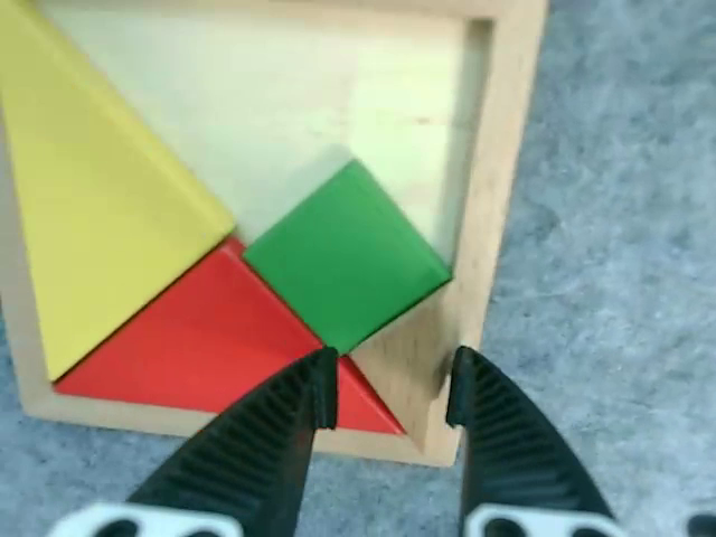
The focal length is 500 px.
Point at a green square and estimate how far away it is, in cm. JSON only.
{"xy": [346, 255], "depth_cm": 11.5}
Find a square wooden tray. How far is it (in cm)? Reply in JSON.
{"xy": [506, 168], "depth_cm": 10.9}
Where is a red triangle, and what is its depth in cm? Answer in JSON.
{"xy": [213, 336], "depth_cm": 12.6}
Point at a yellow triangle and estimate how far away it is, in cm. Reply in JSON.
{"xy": [101, 213], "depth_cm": 11.5}
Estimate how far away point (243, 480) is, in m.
0.084
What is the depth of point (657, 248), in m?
0.121
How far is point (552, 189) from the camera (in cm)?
11.8
